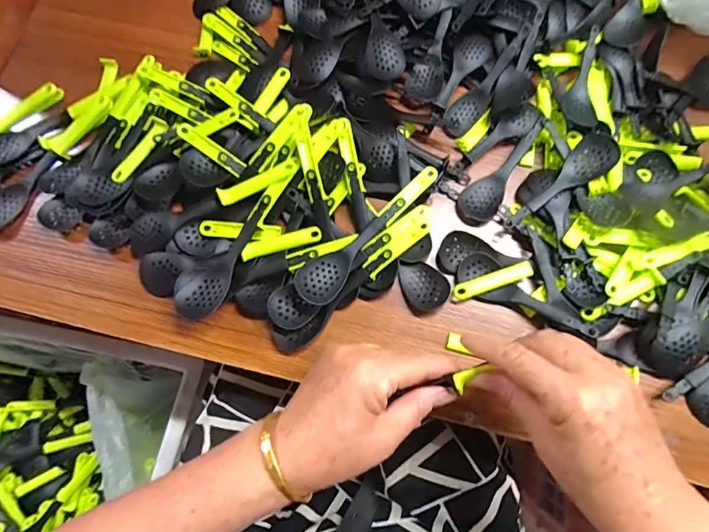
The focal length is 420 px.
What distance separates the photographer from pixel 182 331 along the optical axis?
16.55 inches

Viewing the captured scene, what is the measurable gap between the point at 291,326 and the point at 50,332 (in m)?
0.515

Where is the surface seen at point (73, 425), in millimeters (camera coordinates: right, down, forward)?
(-462, 261, 748)

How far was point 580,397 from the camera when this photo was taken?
242mm

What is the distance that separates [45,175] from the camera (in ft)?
1.501

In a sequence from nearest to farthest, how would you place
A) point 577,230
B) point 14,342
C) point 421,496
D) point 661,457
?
point 661,457, point 577,230, point 421,496, point 14,342

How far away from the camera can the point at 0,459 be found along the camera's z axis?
0.712 metres

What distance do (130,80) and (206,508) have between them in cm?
42.7

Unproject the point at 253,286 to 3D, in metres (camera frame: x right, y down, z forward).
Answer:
(-0.095, 0.018, 0.412)

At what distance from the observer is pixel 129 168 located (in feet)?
1.441

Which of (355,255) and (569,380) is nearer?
(569,380)

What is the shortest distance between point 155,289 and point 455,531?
371 millimetres

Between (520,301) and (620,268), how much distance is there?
0.102 metres

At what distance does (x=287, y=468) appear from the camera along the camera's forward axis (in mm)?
276

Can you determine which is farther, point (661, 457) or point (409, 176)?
point (409, 176)

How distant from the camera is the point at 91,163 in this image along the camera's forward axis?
456 mm

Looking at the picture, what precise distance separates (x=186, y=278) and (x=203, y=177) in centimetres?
10.2

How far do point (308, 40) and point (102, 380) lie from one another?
1.719ft

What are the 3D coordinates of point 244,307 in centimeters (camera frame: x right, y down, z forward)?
(-10.3, 3.8, 41.0)

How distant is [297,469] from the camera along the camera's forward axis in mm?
274

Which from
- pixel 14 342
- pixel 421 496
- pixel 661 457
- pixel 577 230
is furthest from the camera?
pixel 14 342

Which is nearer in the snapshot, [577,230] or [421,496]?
[577,230]

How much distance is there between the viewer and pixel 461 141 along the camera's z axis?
430 mm
